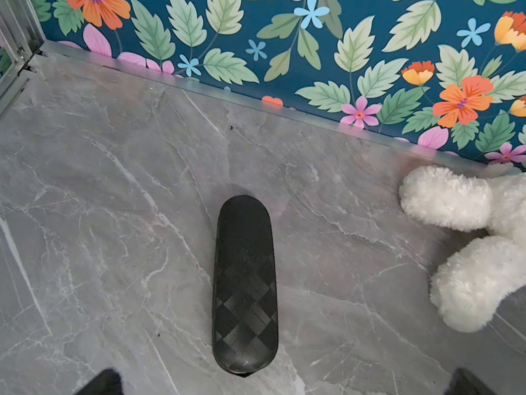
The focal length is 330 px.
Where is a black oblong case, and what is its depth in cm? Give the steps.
Pixel: (245, 332)
Edges: (213, 285), (276, 285)
Apparent span = 276 − 213 = 63 px
Actual span ≈ 5.9 cm
Depth = focal length × actual span ÷ apparent span = 330 × 5.9 ÷ 63 = 30.9 cm
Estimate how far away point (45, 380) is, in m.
0.28
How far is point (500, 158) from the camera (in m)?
0.52
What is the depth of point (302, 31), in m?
0.40
